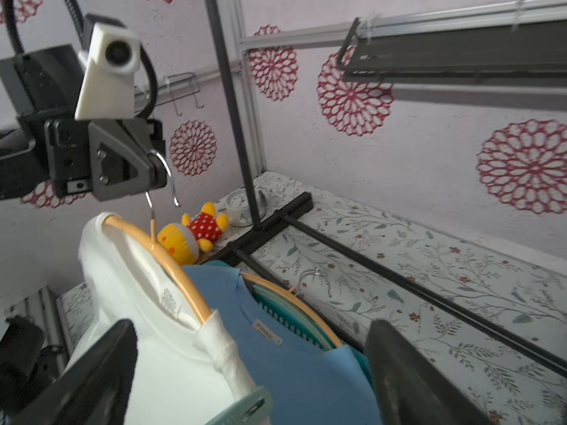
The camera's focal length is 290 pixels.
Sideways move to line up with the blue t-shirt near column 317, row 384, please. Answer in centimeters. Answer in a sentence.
The left/right displacement of the blue t-shirt near column 317, row 384 relative to the tool tip is 6.9 centimeters to the right.
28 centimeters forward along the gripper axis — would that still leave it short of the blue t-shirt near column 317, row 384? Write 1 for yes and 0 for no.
0
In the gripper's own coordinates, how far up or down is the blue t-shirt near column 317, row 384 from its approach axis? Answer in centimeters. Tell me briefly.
It's 24.2 centimeters down.
